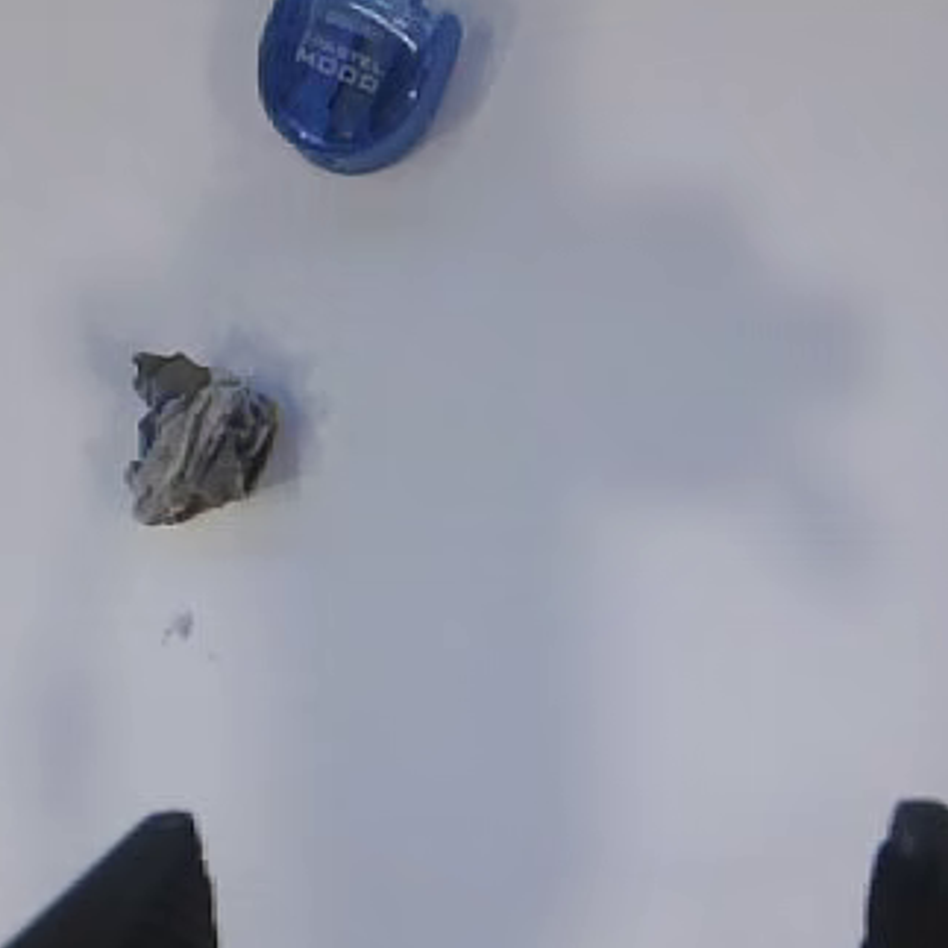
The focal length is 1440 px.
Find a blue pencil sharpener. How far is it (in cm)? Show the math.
Position in the image: (356, 57)
Edge pixels: (266, 34), (437, 102)
Size in the image = √((437 − 266)² + (102 − 34)²) = 184 px
Actual size ≈ 3.7 cm
Distance from the camera = focal length × actual size / size in the image = 1440 × 3.7 / 184 = 29.0 cm
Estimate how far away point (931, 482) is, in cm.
30.0
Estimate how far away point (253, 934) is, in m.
0.32
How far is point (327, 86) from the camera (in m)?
0.29
